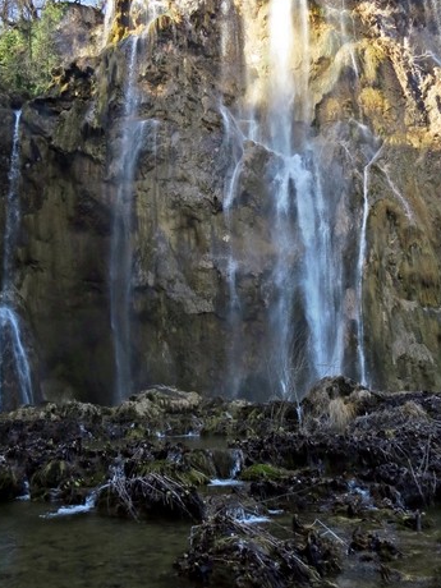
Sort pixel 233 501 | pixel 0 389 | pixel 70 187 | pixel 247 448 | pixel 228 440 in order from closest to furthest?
1. pixel 233 501
2. pixel 247 448
3. pixel 228 440
4. pixel 0 389
5. pixel 70 187

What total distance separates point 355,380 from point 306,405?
739cm

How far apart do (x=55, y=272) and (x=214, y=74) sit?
13993 millimetres

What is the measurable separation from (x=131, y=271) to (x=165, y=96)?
885 cm

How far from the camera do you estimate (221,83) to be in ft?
109

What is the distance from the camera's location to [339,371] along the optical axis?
81.5ft

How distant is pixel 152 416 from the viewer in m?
19.5

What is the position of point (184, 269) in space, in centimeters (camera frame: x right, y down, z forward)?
(-152, -105, 2707)

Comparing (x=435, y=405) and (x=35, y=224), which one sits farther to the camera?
(x=35, y=224)

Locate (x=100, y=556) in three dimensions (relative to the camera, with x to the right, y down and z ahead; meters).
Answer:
(-1.17, 2.55, 6.10)

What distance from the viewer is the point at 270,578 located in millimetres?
4973

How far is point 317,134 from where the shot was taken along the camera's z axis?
30.9 m

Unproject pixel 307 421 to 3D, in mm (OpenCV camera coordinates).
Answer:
(2129, 3118, 15544)

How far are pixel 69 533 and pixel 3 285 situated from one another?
1995 centimetres

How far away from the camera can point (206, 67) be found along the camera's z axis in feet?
110

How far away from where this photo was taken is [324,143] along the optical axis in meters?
30.1

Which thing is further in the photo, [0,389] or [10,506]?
[0,389]

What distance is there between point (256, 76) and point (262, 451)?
86.8ft

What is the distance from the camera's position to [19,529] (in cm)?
720

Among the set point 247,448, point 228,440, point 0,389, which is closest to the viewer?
point 247,448

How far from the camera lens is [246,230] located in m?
28.1

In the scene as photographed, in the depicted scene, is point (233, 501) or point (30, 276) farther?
point (30, 276)

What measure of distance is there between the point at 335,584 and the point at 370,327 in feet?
69.1
